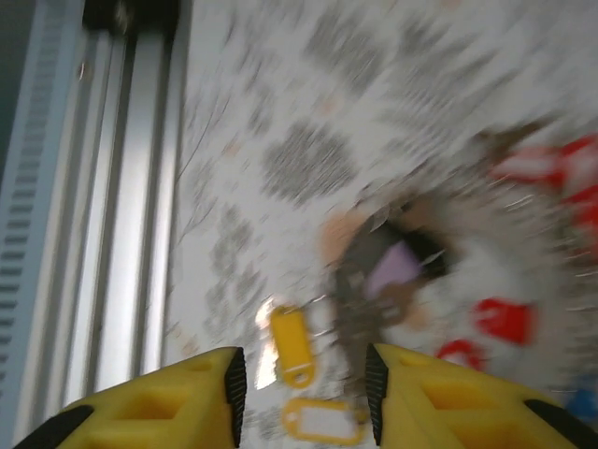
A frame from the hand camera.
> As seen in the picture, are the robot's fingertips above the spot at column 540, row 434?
Yes.
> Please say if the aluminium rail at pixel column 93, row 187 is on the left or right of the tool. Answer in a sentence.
To center on the aluminium rail at pixel column 93, row 187, the arm must translate left.
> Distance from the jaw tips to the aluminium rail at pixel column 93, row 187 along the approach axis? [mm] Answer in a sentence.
The approach depth from the fingertips to the aluminium rail at pixel column 93, row 187 is about 171 mm.
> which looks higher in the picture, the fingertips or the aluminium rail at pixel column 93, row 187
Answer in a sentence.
In the picture, the aluminium rail at pixel column 93, row 187 appears higher than the fingertips.
